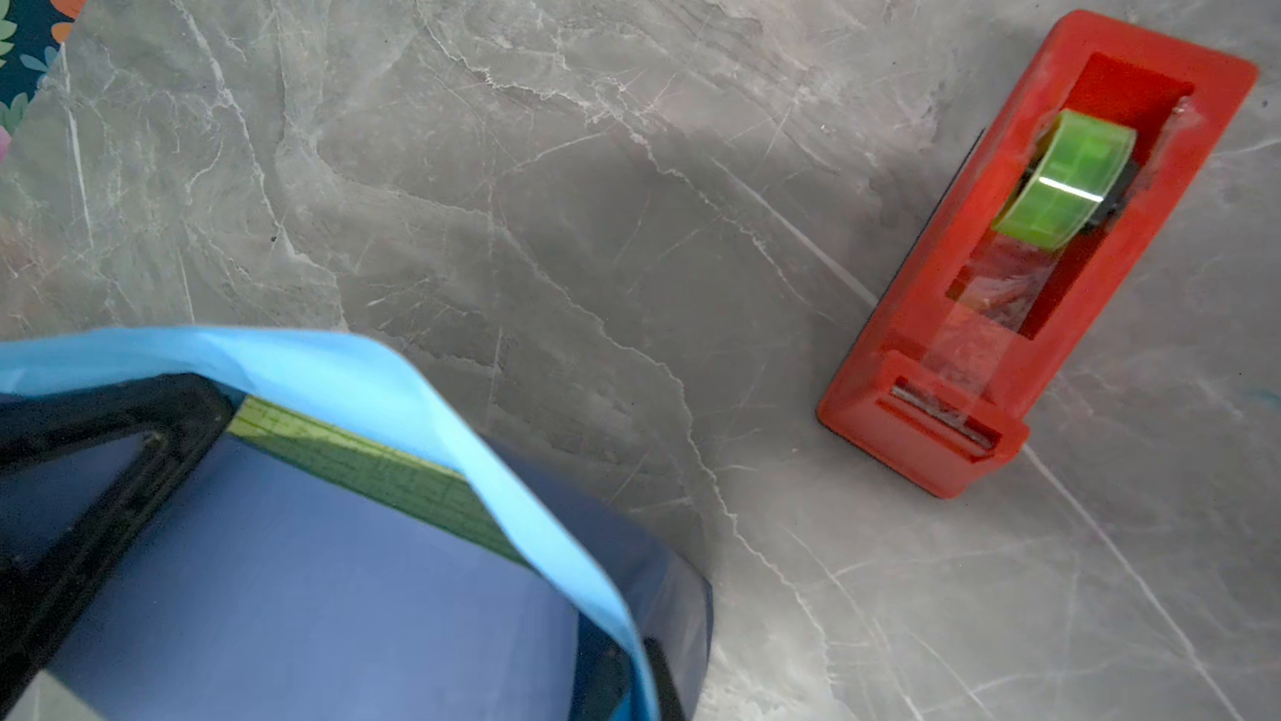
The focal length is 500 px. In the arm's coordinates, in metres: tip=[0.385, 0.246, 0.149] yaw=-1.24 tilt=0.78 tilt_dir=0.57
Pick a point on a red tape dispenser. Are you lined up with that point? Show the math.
Red tape dispenser: pixel (1077, 173)
Spot straight below the gripper: (694, 591)
Gap right in the image ≈ 0.128 m
Gap up in the image ≈ 0.120 m
Image right, in the arm's axes = (cos(yaw), sin(yaw)) = (cos(-1.24), sin(-1.24)) = (0.325, -0.946)
Image up, in the arm's axes = (-sin(yaw), cos(yaw)) = (0.946, 0.325)
Move = gap right × image right + gap up × image up = 0.128 × (0.325, -0.946) + 0.120 × (0.946, 0.325) = (0.155, -0.082) m
Goal = tip + move = (0.385, 0.246) + (0.155, -0.082) = (0.540, 0.164) m
Distance to move = √(0.155² + (-0.082)²) = 0.175 m
Lined up (within 0.02 m)? 0.175 ≥ 0.02, so no
